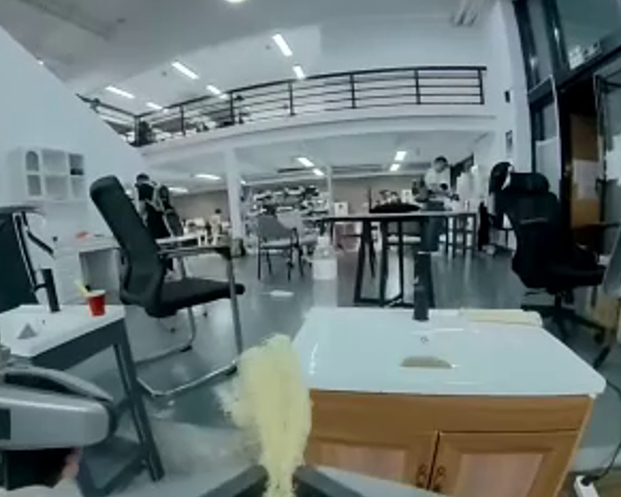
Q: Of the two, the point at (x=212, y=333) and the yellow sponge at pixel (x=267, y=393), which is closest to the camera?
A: The yellow sponge at pixel (x=267, y=393) is closer to the camera.
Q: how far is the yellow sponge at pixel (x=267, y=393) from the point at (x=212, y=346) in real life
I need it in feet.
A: Just about 6.5 ft.
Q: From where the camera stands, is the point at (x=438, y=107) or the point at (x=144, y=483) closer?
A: That's the point at (x=144, y=483).
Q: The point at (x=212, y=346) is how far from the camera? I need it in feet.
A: About 6.2 ft from the camera.
